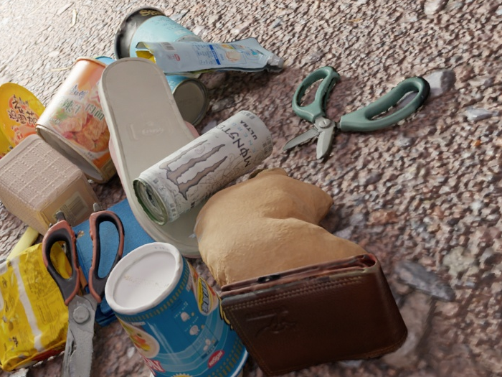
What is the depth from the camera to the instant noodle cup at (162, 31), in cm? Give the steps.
Edge pixels: (115, 56), (197, 35)
Physical span across the line of sight ~ 12.8 cm
Span in pixels = sqrt((197 - 115)**2 + (56 - 35)**2) = 85 px
Focal length ~ 660 px
Distance from the camera = focal length * physical span / span in pixels = 660 * 12.8 / 85 = 99.4 cm
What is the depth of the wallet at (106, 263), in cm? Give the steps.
Edge pixels: (86, 220), (114, 320)
Physical span across the line of sight ~ 11.4 cm
Span in pixels = sqrt((114 - 86)**2 + (320 - 220)**2) = 104 px
Distance from the camera = focal length * physical span / span in pixels = 660 * 11.4 / 104 = 72.3 cm
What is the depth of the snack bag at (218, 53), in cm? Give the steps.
Edge pixels: (137, 56), (269, 51)
Physical span across the line of sight ~ 17.8 cm
Span in pixels = sqrt((269 - 137)**2 + (56 - 51)**2) = 132 px
Distance from the camera = focal length * physical span / span in pixels = 660 * 17.8 / 132 = 89.0 cm
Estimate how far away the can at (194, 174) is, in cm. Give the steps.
Edge pixels: (141, 206), (265, 124)
Physical span across the line of sight ~ 15.3 cm
Span in pixels = sqrt((265 - 141)**2 + (206 - 124)**2) = 149 px
Distance from the camera = focal length * physical span / span in pixels = 660 * 15.3 / 149 = 67.8 cm
